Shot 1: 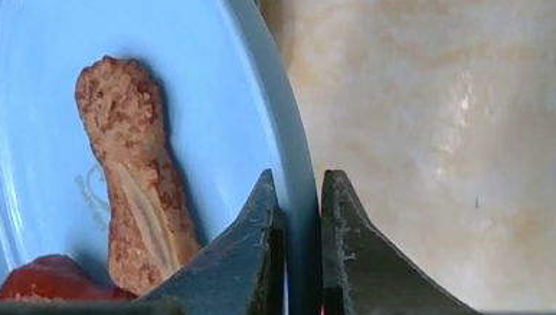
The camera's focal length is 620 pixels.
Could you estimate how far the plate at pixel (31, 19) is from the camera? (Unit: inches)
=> 8.5
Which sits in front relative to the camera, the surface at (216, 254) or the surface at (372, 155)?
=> surface at (216, 254)
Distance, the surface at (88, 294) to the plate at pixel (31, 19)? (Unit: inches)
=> 3.7
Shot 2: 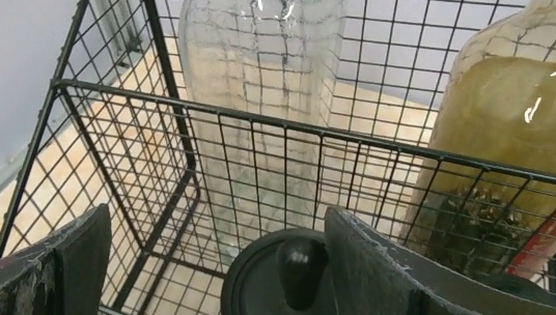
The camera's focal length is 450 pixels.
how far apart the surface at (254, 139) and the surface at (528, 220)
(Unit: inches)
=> 4.2
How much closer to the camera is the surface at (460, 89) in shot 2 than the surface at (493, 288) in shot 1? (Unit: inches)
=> 6.4
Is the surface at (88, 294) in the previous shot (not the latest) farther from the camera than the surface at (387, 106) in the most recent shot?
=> no
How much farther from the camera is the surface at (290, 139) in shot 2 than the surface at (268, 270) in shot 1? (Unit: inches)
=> 3.6
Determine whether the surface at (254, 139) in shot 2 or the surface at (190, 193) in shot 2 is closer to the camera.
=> surface at (254, 139) in shot 2
